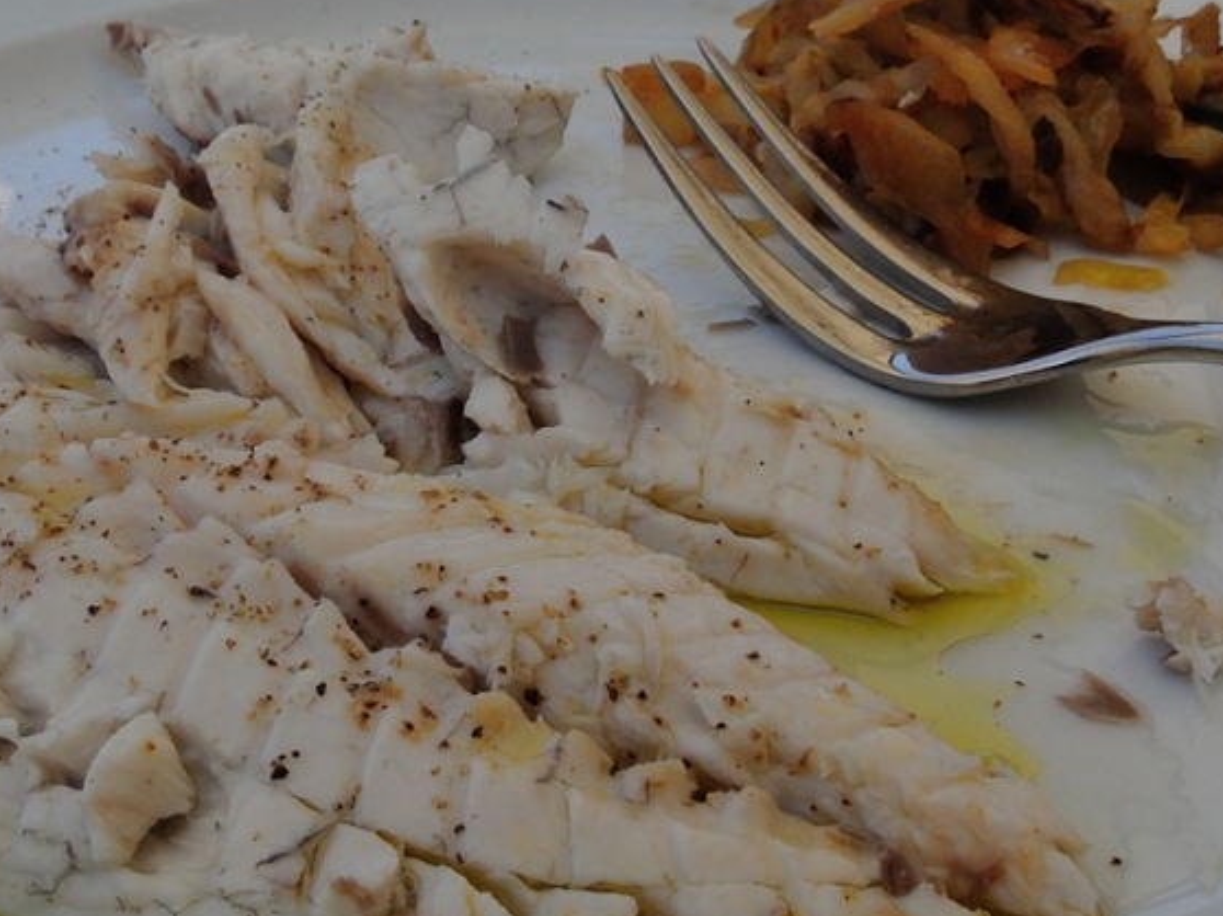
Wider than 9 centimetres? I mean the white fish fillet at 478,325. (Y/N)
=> N
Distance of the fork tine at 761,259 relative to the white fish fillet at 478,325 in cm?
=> about 5 centimetres
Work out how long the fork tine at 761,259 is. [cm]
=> about 6 centimetres
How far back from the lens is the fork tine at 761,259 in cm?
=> about 26 centimetres
